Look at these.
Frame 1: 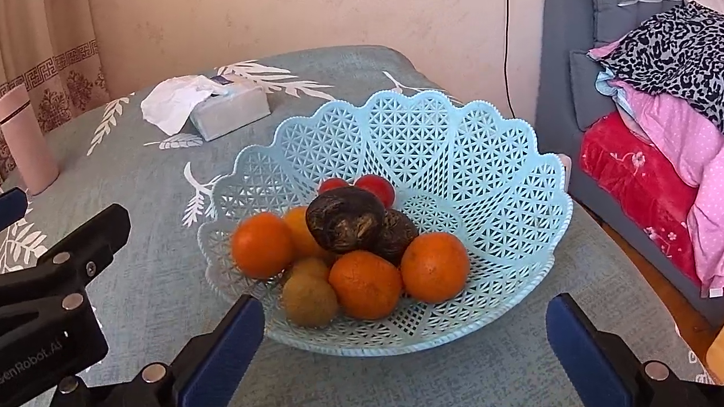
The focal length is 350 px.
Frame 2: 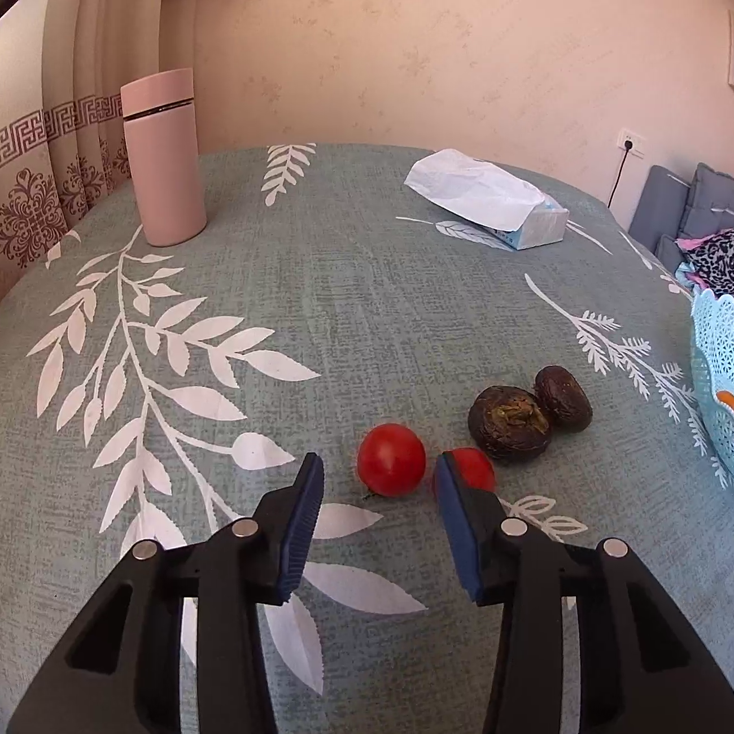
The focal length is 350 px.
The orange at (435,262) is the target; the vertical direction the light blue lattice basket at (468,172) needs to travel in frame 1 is down.
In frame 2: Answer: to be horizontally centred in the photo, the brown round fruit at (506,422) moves left.
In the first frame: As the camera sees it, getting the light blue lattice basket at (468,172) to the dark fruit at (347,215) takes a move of 3.0 inches to the left, 1.1 inches down and 3.0 inches back.
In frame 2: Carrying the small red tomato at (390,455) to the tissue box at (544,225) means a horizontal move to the right in the frame.
